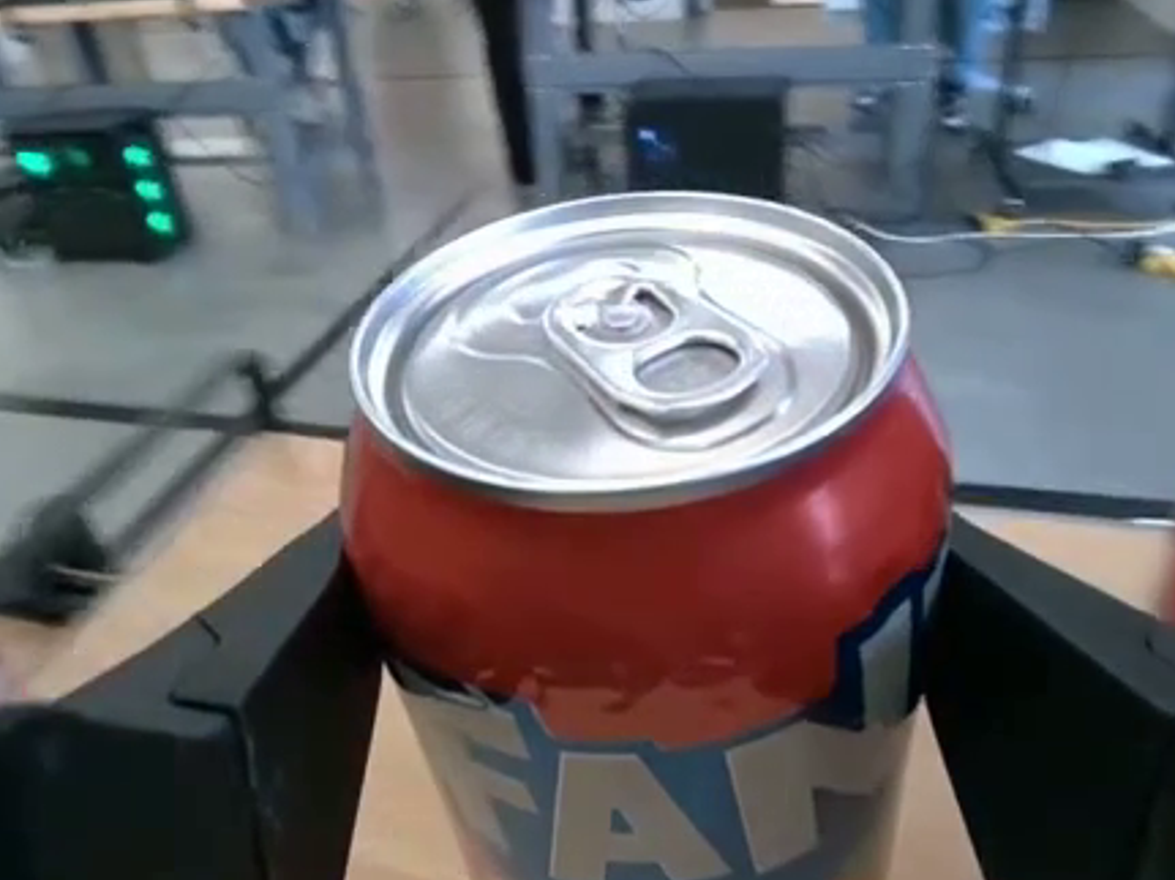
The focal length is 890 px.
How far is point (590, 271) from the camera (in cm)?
9.8
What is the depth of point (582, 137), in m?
3.03
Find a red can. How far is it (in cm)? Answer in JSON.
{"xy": [644, 554], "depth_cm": 7.3}
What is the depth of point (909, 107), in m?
2.67
